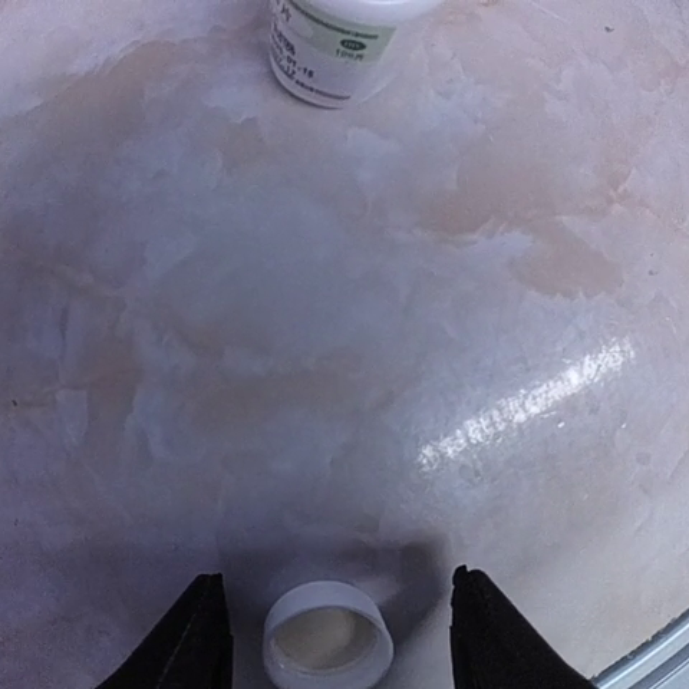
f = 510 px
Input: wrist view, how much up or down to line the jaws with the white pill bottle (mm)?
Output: 98 millimeters up.
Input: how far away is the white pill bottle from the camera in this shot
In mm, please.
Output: 72 millimeters.
